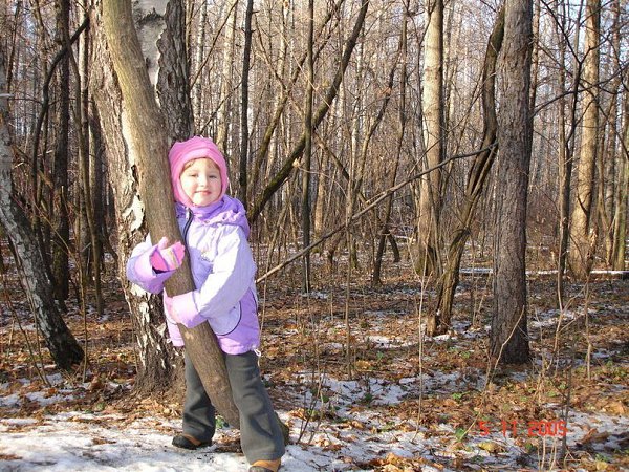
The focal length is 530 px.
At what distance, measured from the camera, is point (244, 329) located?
226 centimetres

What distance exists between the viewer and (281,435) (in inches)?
92.5

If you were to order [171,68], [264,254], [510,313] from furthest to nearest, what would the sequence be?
[264,254] → [510,313] → [171,68]

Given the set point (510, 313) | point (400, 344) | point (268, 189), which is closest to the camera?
point (510, 313)

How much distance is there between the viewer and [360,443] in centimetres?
313

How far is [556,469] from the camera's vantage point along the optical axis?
2938 mm

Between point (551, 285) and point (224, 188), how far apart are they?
904 centimetres

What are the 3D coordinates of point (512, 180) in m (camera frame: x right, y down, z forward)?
(1.75, -0.49, 4.65)

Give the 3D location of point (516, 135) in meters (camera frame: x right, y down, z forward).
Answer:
(1.76, -0.87, 4.58)

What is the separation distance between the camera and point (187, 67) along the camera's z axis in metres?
3.25

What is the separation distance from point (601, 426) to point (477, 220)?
5044 mm

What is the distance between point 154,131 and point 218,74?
21.9 m

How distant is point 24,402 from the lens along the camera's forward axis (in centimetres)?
370

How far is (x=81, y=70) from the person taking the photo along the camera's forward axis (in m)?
7.80

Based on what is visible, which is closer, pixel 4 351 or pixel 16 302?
pixel 4 351

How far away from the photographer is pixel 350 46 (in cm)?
637

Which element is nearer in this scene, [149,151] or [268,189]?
[149,151]

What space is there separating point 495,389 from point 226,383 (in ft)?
9.06

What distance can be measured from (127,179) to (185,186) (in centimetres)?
92

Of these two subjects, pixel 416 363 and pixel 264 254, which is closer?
pixel 416 363

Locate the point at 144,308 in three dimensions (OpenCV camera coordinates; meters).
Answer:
(-1.01, 0.43, 3.13)

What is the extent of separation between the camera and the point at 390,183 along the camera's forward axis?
9.35 meters

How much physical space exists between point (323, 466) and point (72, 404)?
6.45 feet
